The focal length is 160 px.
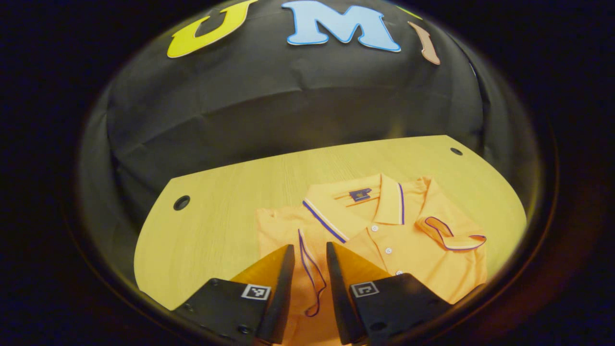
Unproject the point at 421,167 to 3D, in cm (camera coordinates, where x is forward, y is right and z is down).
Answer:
(29.5, 27.2, -2.5)

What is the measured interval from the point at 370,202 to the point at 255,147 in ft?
1.281

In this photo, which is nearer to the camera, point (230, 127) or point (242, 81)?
point (242, 81)

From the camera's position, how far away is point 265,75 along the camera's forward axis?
0.341 meters

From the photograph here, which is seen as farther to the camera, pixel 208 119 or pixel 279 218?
pixel 208 119

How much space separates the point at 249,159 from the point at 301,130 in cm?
20.3

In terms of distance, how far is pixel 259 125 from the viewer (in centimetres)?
42.7

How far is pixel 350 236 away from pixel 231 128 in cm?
45.4

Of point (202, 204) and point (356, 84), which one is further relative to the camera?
point (356, 84)

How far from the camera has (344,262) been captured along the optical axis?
10.7 cm

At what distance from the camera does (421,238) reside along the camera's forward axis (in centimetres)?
15.7

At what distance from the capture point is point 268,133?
1.468 feet

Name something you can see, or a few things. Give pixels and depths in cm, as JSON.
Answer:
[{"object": "shirt", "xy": [384, 240], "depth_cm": 17.0}, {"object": "wooden table", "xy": [216, 216], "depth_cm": 24.0}, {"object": "sleeve", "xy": [307, 274], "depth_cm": 14.7}]

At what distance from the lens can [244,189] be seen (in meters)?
0.301

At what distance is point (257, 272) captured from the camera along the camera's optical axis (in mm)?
90

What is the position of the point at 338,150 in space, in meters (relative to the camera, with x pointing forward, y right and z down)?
(0.395, 0.081, -0.081)

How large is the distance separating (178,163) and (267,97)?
42.7 centimetres

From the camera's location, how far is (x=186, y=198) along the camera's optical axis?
28.9 cm
